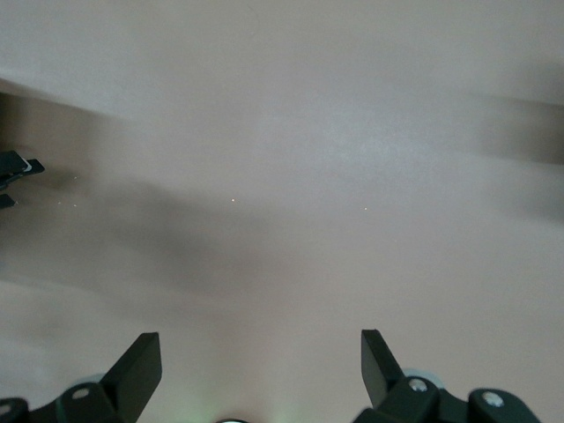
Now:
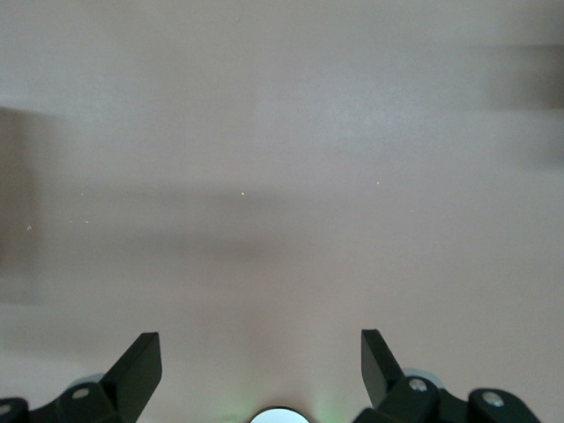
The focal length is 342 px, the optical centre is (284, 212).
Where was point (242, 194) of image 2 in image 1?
[233, 200]
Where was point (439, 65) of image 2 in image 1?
[438, 105]
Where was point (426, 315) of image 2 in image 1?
[396, 346]
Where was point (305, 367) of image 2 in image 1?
[269, 383]
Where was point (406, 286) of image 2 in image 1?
[380, 315]
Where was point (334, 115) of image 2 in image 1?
[332, 138]
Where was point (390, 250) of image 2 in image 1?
[369, 277]
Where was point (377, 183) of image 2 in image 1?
[365, 209]
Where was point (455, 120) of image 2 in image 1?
[447, 159]
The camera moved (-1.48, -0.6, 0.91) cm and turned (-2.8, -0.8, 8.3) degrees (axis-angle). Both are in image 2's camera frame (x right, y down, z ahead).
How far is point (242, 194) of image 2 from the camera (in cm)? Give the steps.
Match in image 1: (233, 200)
Lens distortion: small
Without the rotation = (233, 200) rotated by (2.8, 0.8, -8.3) degrees = (235, 190)
Shift in x = 235 - 242 = -7 px, too small to triangulate
Depth by eye: about 63.2 cm
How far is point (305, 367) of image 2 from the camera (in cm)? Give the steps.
Match in image 1: (269, 383)
Lens distortion: small
Without the rotation = (269, 383) rotated by (2.8, 0.8, -8.3) degrees = (297, 363)
Shift in x = 297 - 305 = -8 px, too small to triangulate
Depth by eye: about 69.7 cm
